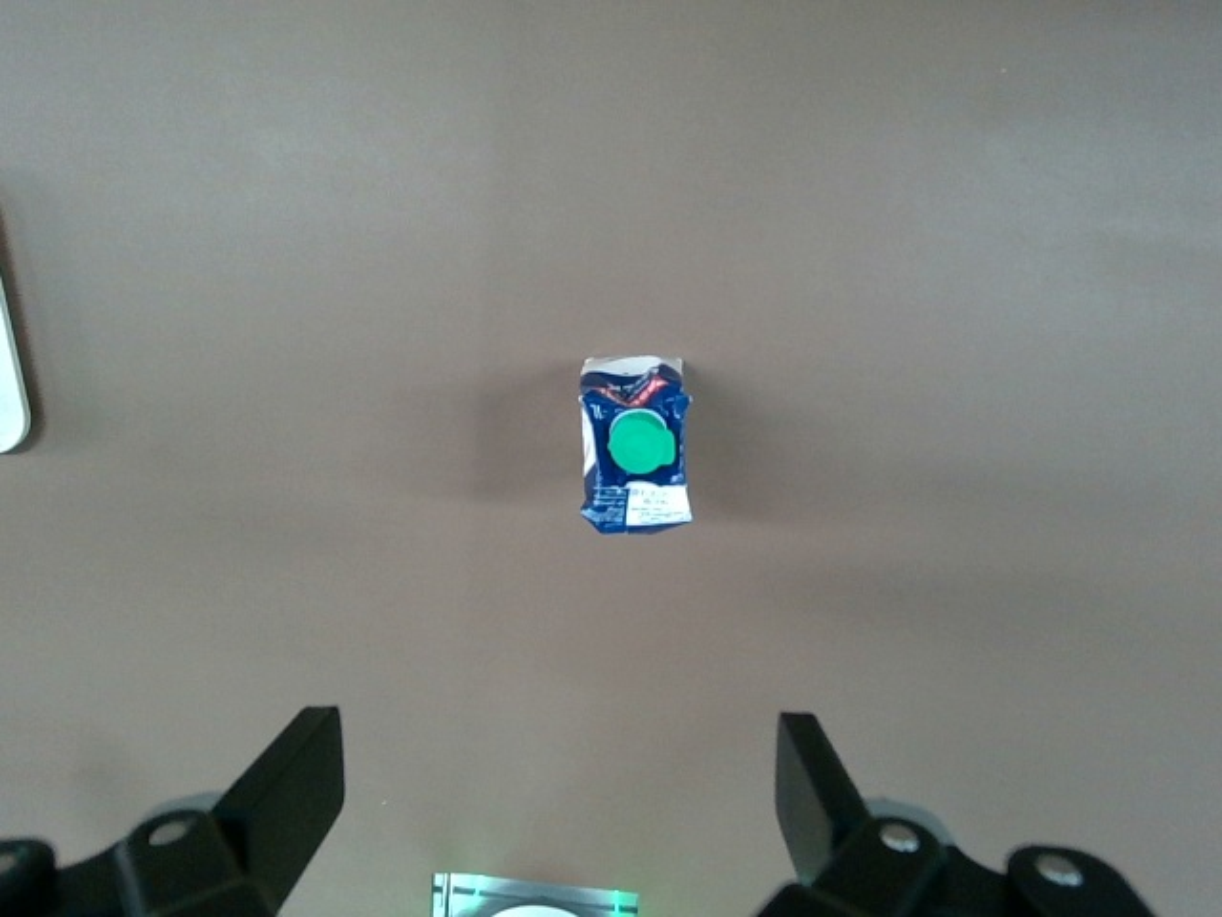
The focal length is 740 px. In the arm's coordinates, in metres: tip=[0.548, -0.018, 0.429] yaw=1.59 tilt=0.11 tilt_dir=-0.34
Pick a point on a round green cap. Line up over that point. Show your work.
Round green cap: pixel (642, 444)
Where the gripper would land: (607, 477)
Gap right in the image ≈ 0.018 m
Gap up in the image ≈ 0.019 m
Image right, in the arm's axes = (cos(yaw), sin(yaw)) = (cos(1.59), sin(1.59)) = (-0.019, 1.000)
Image up, in the arm's axes = (-sin(yaw), cos(yaw)) = (-1.000, -0.019)
Move = gap right · image right + gap up · image up = 0.018 · (-0.019, 1.000) + 0.019 · (-1.000, -0.019) = (-0.019, 0.018) m
Target = tip + move = (0.548, -0.018) + (-0.019, 0.018) = (0.529, 0.000) m
Length of the move = √((-0.019)² + 0.018²) = 0.026 m
Lined up before the move (within 0.02 m)? 0.026 ≥ 0.02, so no
